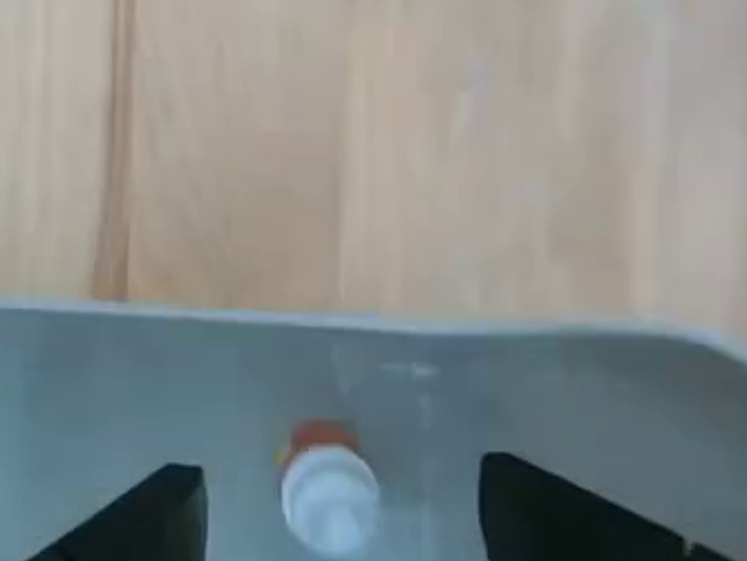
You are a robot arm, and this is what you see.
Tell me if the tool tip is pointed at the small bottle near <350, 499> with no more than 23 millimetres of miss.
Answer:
Yep.
